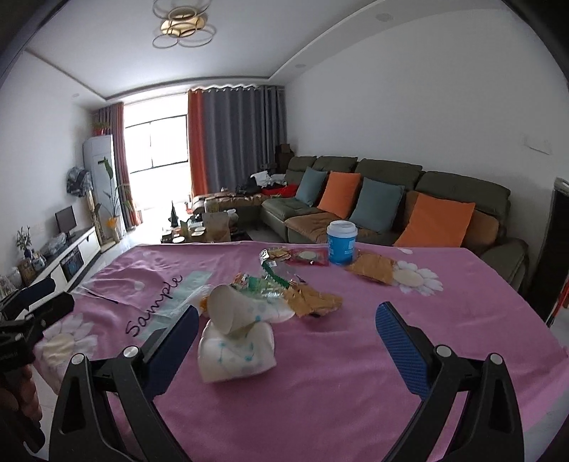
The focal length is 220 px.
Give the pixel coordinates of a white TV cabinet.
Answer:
(67, 256)

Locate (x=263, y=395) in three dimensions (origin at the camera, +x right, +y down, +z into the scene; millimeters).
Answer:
(-22, 145, 176)

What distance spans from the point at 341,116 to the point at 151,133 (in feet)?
10.60

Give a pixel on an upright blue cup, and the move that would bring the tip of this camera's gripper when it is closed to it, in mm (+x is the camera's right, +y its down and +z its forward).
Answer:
(341,242), offset (101, -44, 271)

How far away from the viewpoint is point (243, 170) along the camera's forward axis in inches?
145.11

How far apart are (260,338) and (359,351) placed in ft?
0.38

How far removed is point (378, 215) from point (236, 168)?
2899 mm

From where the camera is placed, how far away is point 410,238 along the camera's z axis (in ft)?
3.81

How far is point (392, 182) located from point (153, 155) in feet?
12.52

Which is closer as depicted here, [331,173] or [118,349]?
[118,349]

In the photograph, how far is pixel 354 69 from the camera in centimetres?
174.7

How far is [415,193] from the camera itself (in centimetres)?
126.5

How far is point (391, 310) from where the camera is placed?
0.303 ft

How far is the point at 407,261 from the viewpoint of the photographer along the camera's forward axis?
1.350 feet

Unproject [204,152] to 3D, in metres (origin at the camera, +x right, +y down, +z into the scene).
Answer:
(-1.396, -1.604, 3.304)

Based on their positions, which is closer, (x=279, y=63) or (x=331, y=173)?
(x=331, y=173)

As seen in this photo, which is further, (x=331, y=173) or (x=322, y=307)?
(x=331, y=173)

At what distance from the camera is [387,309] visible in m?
0.10

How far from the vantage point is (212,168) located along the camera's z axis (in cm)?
346.7
